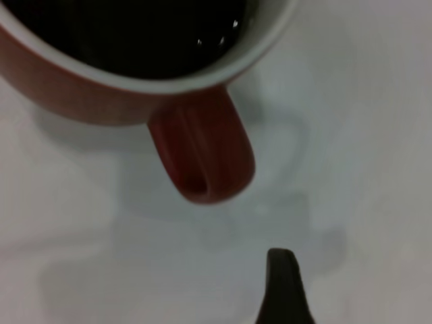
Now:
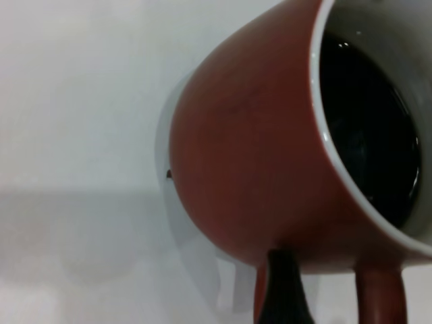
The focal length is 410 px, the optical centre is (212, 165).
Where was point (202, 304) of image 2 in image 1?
out of view
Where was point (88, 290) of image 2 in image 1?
out of view
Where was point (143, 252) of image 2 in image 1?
out of view
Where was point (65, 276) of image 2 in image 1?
out of view
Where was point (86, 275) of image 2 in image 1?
out of view
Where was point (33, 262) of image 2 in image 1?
out of view
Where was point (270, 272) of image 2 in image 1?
on the gripper
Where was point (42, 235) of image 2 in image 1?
out of view
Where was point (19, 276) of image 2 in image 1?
out of view
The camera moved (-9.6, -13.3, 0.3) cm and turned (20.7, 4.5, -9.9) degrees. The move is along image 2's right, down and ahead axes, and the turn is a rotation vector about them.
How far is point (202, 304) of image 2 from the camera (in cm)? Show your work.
In image 1: out of view, so can't triangulate
Estimated depth: about 16.9 cm
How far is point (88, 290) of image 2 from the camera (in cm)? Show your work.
In image 1: out of view, so can't triangulate
Estimated depth: about 15.2 cm
